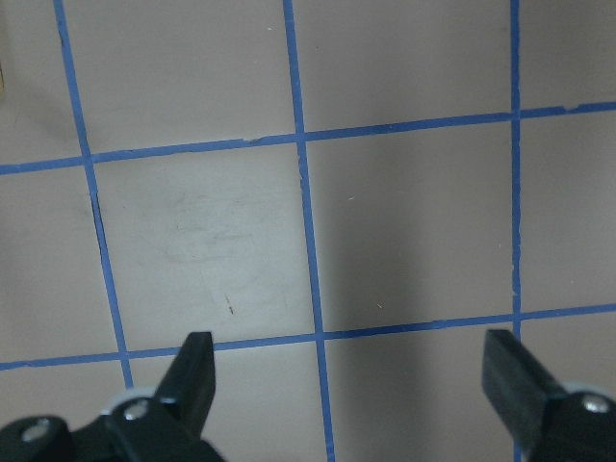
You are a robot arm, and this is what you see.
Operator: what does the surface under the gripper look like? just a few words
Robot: flat, greyish, with blue grid lines
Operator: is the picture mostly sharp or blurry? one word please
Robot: sharp
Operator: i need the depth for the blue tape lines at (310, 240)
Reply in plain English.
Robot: The z-distance from the camera to the blue tape lines at (310, 240) is 52.3 centimeters.
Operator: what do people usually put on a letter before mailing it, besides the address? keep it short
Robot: a postage stamp
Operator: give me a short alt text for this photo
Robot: gripper above an empty blue-lined grid
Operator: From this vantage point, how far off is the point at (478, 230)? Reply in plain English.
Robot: The point at (478, 230) sits 52.3 centimeters from the camera.
